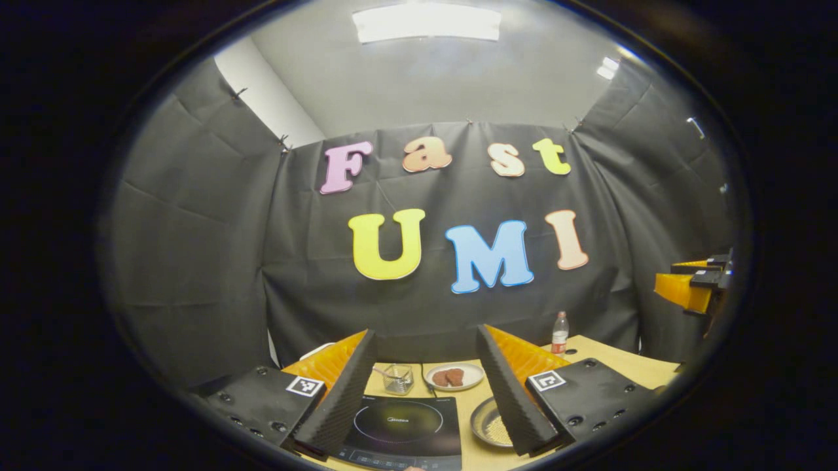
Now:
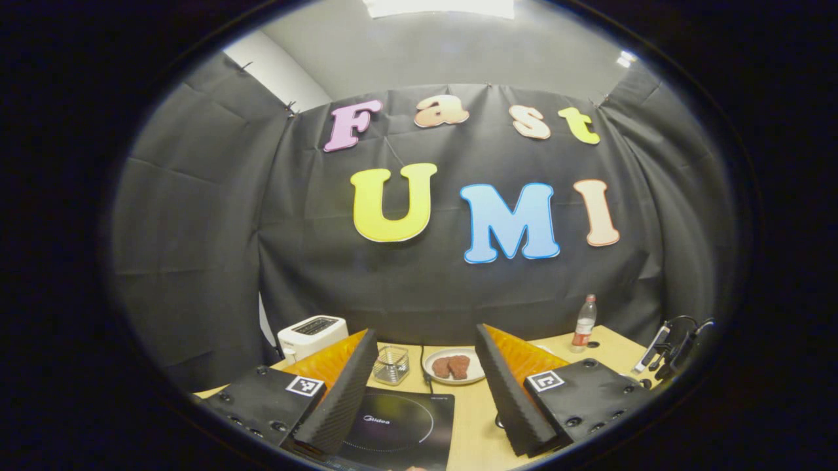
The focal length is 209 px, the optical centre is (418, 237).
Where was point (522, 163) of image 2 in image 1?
[499, 201]
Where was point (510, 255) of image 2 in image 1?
[491, 284]
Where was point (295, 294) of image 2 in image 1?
[302, 324]
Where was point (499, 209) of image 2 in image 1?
[480, 246]
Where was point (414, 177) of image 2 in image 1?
[406, 222]
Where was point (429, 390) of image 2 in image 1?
[433, 395]
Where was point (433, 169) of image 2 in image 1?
[422, 214]
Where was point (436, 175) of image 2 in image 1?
[424, 219]
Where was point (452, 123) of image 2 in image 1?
[436, 167]
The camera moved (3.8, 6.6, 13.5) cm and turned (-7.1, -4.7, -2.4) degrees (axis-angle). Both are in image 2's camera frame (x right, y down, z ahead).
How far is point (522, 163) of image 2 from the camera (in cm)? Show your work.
Match in image 1: (499, 201)
Lens distortion: too large to triangulate
Estimated depth ~ 75.5 cm
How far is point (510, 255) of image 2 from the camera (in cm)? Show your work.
Match in image 1: (491, 284)
Lens distortion: too large to triangulate
Estimated depth ~ 71.3 cm
